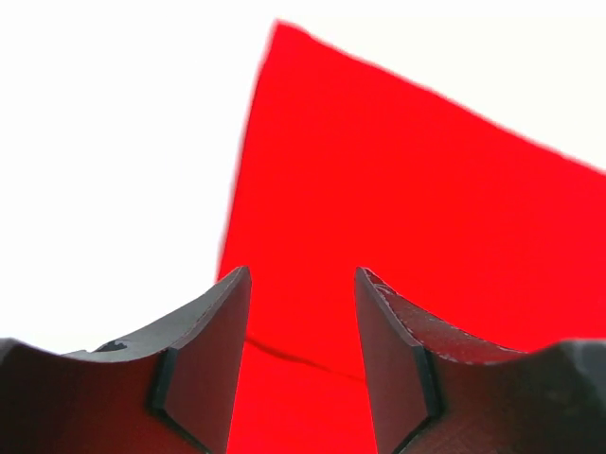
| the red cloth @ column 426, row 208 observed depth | 0.27 metres |
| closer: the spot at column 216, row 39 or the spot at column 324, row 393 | the spot at column 216, row 39 |
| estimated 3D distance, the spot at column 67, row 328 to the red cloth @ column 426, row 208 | 0.26 metres |
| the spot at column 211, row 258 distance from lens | 0.26 metres |
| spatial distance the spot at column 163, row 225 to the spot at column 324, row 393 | 0.17 metres |
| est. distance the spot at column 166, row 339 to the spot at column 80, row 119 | 0.21 metres |
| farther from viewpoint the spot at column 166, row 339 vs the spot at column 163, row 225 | the spot at column 163, row 225 |
